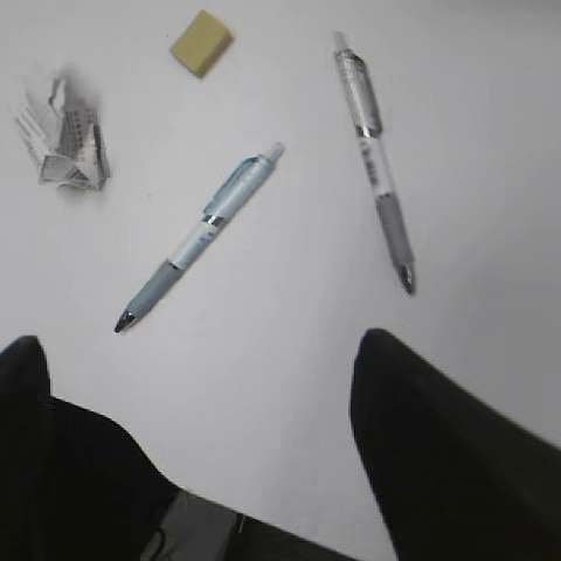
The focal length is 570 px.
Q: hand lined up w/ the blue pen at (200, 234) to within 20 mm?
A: No
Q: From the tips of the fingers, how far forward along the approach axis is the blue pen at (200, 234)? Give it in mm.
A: 204
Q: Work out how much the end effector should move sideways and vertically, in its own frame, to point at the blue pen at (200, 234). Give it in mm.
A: right: 2 / down: 49
